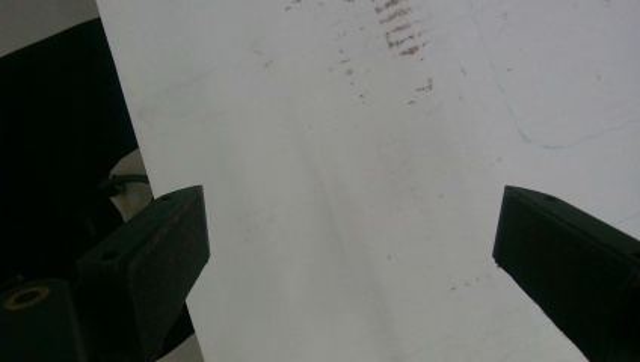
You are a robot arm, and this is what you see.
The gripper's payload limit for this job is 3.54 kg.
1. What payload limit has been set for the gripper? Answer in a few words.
3.54 kg
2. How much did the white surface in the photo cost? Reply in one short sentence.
I can't tell its price from the photo.
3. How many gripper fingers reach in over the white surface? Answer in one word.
Two
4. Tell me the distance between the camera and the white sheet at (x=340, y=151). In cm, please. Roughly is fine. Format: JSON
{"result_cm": 27}
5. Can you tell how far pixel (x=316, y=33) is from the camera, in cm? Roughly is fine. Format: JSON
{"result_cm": 28}
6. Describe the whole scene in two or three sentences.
Two dark gripper fingers, held apart, reach in from the left and right over a pale, flat surface. The surface has brownish smudges near the top and a thin blue line at the upper right. A dark area fills much of the left side.
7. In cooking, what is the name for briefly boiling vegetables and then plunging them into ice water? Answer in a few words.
Blanching
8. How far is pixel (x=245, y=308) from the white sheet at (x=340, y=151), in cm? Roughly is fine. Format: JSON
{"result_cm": 15}
